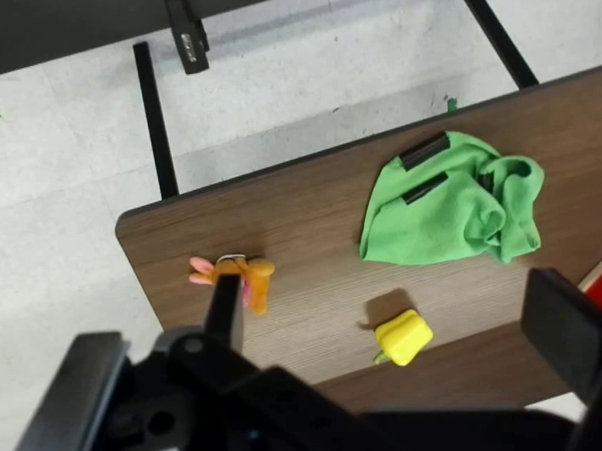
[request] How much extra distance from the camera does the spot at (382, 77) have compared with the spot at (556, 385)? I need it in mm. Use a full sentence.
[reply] From the viewpoint, the spot at (382, 77) is farther than the spot at (556, 385) by approximately 537 mm.
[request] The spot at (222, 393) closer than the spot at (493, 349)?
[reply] Yes
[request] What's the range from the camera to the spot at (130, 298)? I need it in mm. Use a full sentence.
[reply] The spot at (130, 298) appears at a camera distance of 1429 mm.
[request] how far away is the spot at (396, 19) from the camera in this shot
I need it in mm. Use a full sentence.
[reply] The camera sees the spot at (396, 19) at a depth of 1179 mm.
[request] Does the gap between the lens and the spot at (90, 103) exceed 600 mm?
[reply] Yes
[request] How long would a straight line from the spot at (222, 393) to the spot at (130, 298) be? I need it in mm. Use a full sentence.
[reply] The actual distance between the spot at (222, 393) and the spot at (130, 298) is close to 1422 mm.
